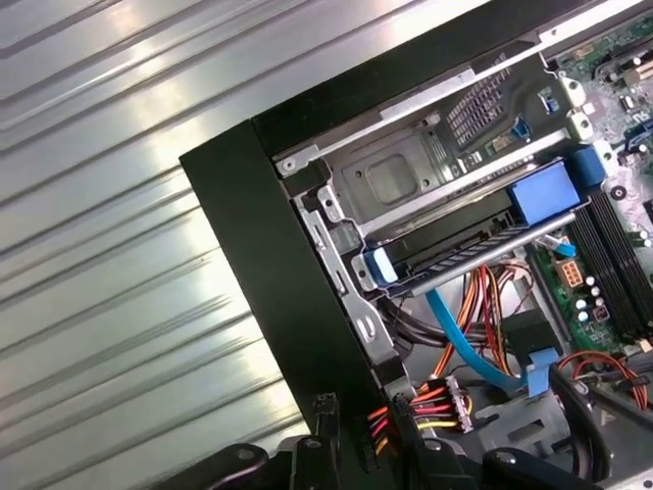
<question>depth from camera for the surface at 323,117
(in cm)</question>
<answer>17.2 cm from the camera.</answer>
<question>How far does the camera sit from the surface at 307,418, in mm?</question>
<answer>That's 173 mm.</answer>
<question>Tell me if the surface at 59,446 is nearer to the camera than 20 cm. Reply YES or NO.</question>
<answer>NO</answer>
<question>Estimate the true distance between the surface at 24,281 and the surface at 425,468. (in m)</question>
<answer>0.384 m or so.</answer>
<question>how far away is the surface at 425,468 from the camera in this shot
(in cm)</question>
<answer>About 10.1 cm.</answer>
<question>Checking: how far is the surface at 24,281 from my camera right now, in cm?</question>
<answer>Close to 35.1 cm.</answer>
